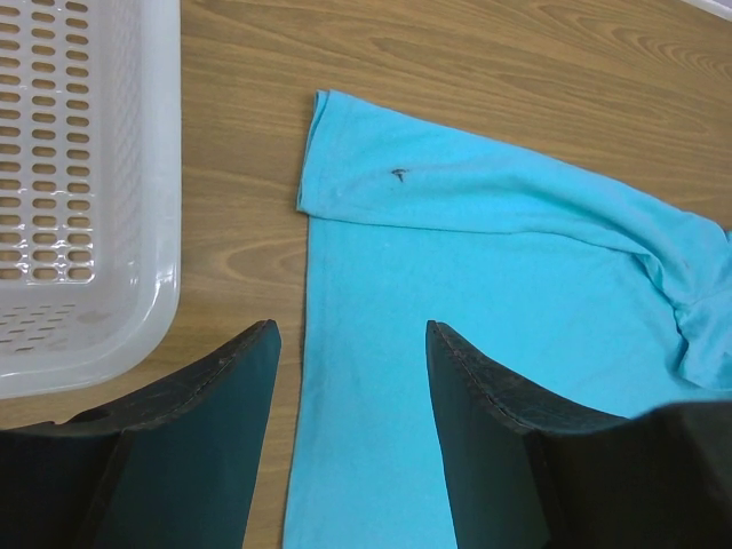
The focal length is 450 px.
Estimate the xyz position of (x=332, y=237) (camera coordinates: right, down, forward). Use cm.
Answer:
(-2.5, -3.0, 30.5)

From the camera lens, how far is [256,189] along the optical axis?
0.290 m

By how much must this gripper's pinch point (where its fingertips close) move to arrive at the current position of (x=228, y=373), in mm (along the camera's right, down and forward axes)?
(-25, 4, -50)

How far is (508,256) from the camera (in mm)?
359

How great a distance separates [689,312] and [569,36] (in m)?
0.286

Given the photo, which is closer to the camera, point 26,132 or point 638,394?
point 26,132

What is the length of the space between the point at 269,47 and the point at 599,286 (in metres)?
0.330

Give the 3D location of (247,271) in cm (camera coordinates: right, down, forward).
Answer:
(-7.7, -0.6, 28.4)

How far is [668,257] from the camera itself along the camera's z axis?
0.415 metres

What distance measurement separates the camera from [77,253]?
0.246m

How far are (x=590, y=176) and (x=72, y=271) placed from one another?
1.281 ft

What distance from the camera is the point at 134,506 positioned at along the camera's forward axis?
62mm

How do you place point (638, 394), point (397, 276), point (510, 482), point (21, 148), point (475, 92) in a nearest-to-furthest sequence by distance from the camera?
point (510, 482)
point (21, 148)
point (397, 276)
point (475, 92)
point (638, 394)

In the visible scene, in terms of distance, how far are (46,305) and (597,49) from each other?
488 millimetres

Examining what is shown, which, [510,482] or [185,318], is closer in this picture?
[510,482]

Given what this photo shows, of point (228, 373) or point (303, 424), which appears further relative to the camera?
point (303, 424)

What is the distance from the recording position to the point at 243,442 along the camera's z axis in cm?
11.0

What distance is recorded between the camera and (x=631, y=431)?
4.0 centimetres

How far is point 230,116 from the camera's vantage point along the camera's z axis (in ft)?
0.942

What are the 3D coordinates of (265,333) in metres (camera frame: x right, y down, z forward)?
(-0.031, 0.016, 0.135)

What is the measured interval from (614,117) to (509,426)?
0.454m

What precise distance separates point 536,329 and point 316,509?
0.216 meters

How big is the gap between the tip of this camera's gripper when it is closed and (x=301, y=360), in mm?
153

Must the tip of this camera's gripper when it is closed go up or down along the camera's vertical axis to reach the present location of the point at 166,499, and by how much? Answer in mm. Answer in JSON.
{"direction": "down", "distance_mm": 18}

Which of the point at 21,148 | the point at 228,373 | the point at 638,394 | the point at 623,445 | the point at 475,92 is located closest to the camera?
the point at 623,445

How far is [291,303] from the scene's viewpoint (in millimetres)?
293

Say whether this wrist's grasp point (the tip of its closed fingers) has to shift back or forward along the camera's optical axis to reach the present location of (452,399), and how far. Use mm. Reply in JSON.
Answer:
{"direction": "back", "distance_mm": 44}
